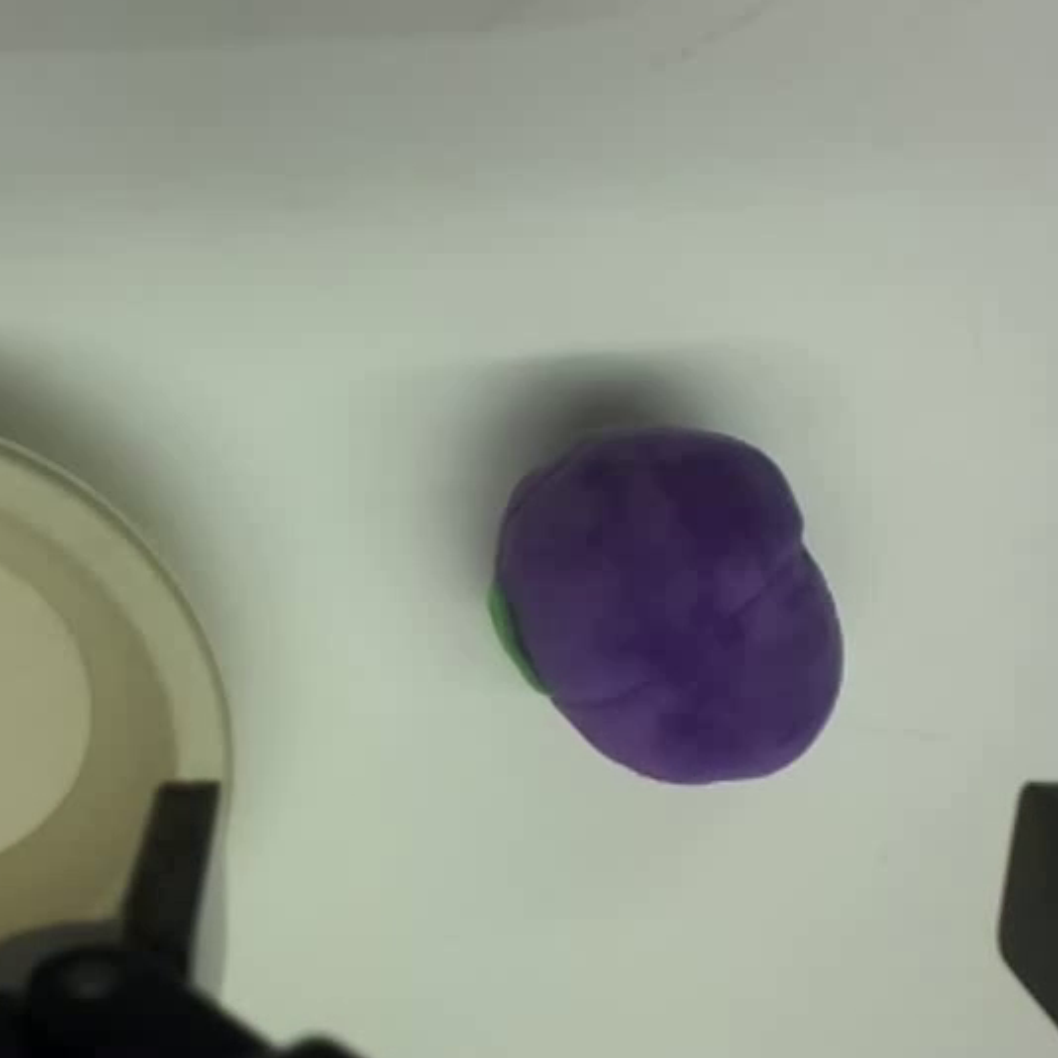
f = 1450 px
- Estimate the purple grape toy's real width, not how big it looks in the image. Use a full sentence.
- The purple grape toy is roughly 6.4 centimetres across.
